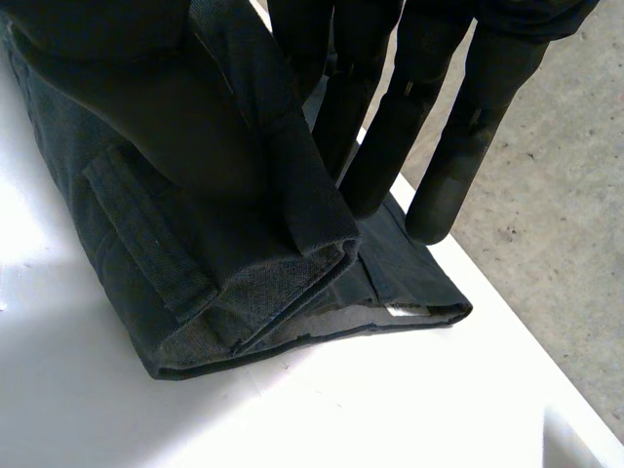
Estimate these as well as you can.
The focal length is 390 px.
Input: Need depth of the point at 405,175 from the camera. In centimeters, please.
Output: About 68.2cm from the camera.
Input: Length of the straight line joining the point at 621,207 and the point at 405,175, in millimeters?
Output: Around 311mm, point to point.
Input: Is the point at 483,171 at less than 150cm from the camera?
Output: Yes.
